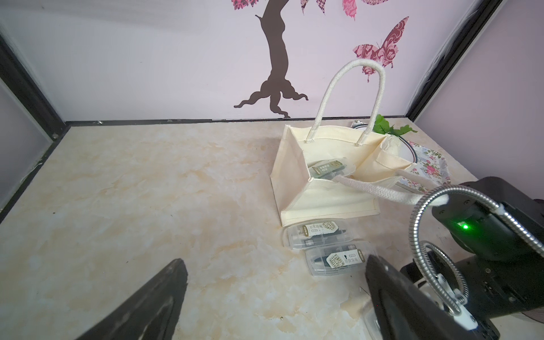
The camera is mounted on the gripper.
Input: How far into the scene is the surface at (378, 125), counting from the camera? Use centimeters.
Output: The z-distance from the camera to the surface at (378, 125) is 63.2 centimeters.
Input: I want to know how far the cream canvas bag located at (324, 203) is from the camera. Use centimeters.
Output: The distance from the camera to the cream canvas bag located at (324, 203) is 36.5 centimeters.
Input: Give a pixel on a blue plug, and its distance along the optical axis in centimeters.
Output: There isn't a blue plug in this view.
